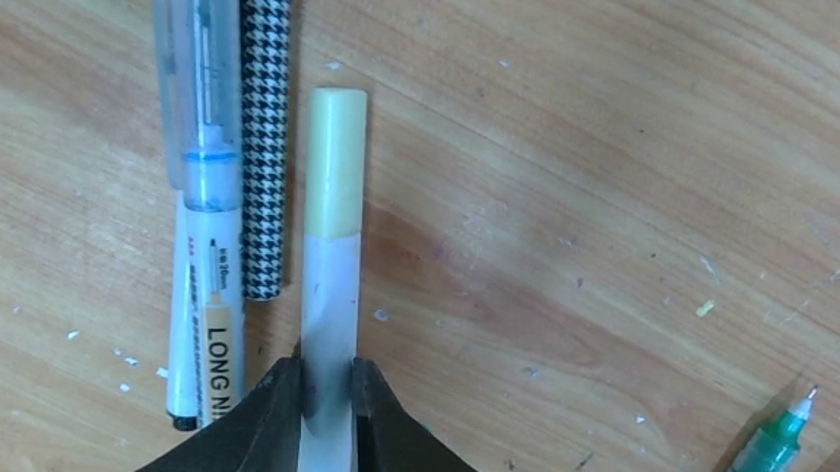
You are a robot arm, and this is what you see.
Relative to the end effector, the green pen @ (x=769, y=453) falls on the right.
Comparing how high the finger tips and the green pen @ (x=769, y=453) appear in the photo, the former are higher.
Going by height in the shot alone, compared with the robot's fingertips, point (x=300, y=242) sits higher.
